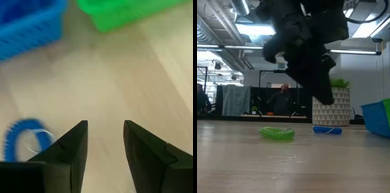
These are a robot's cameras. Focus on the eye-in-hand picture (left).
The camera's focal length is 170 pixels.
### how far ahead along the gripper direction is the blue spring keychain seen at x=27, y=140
4.3 centimeters

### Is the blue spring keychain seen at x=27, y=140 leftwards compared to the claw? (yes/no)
Yes

